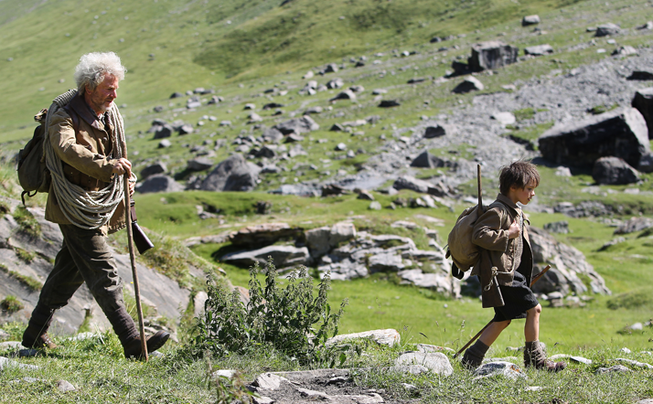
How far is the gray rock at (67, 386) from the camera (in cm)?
479.7
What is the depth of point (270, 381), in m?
4.977
